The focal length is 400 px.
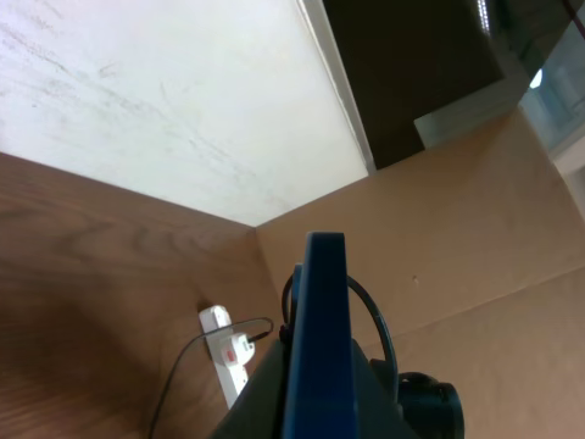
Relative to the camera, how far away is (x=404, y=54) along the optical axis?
0.662 meters

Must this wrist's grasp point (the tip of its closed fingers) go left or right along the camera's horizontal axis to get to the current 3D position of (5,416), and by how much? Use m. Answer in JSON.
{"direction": "left", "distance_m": 0.245}

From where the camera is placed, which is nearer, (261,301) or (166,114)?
(166,114)

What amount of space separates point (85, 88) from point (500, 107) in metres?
0.914

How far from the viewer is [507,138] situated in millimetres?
928

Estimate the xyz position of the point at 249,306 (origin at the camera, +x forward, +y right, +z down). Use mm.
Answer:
(902, -96, 197)

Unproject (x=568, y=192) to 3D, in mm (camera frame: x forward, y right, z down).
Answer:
(862, 633, -63)

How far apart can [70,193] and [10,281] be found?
15.6 cm

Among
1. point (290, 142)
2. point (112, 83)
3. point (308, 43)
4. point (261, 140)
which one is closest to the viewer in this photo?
point (112, 83)

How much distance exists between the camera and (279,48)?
44.6cm

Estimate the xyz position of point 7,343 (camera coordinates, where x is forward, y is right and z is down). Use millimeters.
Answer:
(372, -257, 112)

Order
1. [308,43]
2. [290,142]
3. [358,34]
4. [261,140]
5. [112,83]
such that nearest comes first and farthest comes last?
[112,83] < [308,43] < [358,34] < [261,140] < [290,142]

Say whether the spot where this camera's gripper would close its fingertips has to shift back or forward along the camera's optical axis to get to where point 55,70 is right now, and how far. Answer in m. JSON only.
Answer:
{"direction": "forward", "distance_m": 0.274}

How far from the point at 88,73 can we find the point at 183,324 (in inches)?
15.57

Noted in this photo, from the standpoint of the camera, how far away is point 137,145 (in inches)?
21.08

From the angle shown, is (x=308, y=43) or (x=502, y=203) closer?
(x=308, y=43)

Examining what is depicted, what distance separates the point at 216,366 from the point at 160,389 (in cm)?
14.8

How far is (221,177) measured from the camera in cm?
73.5

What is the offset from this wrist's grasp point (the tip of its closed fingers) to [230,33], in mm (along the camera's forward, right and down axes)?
(303, -66, -219)

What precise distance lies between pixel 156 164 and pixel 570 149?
2.650 meters

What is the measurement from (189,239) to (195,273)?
0.072m

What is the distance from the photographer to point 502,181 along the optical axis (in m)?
0.918

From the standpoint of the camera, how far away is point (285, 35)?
429mm

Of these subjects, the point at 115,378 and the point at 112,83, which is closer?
the point at 112,83

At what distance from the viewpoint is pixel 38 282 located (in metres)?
0.427

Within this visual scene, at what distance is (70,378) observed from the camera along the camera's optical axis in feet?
1.360

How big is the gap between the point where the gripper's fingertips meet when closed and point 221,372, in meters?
0.621
